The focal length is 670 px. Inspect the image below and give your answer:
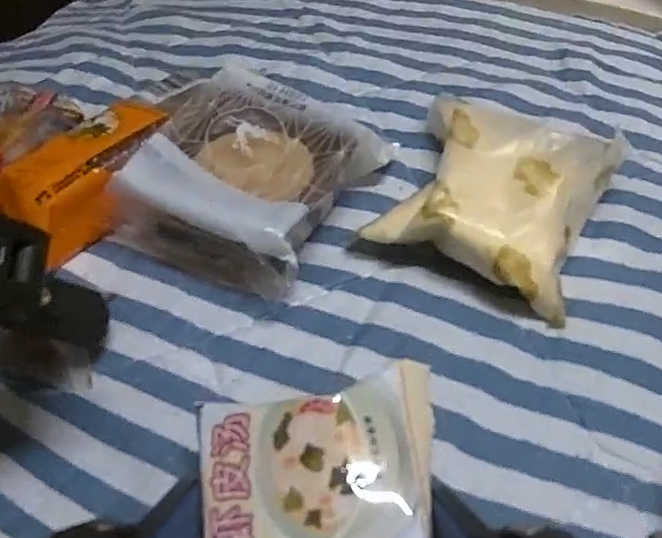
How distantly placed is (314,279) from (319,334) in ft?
0.082

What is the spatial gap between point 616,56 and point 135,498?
1.067 ft

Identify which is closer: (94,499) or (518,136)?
(94,499)

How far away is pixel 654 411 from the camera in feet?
0.626

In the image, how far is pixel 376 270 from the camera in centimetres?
23.9

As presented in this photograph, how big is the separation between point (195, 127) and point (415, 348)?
0.122 meters

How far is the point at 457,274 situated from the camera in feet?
0.772

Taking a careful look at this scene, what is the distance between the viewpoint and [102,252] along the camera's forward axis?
25.2 centimetres

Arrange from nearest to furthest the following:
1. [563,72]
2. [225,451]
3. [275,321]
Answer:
[225,451] → [275,321] → [563,72]

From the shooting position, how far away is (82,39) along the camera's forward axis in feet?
1.273

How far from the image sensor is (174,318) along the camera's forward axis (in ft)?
0.750

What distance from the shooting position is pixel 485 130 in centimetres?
24.4

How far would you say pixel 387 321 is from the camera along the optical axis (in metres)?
0.222

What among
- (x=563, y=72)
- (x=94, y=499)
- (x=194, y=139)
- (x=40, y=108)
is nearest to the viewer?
(x=94, y=499)

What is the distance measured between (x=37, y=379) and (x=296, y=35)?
24.8 cm

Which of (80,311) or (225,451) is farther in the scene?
(80,311)

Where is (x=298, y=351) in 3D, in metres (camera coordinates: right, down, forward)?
(-0.011, 0.027, 0.216)

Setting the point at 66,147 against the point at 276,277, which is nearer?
the point at 276,277

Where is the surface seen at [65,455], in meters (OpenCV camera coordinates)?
(-0.083, 0.057, 0.192)

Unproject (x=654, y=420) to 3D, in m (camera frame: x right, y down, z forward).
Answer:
(0.102, 0.045, 0.189)

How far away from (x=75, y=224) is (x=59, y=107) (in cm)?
9.3

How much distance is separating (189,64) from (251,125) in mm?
123

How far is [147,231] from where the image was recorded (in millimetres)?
247
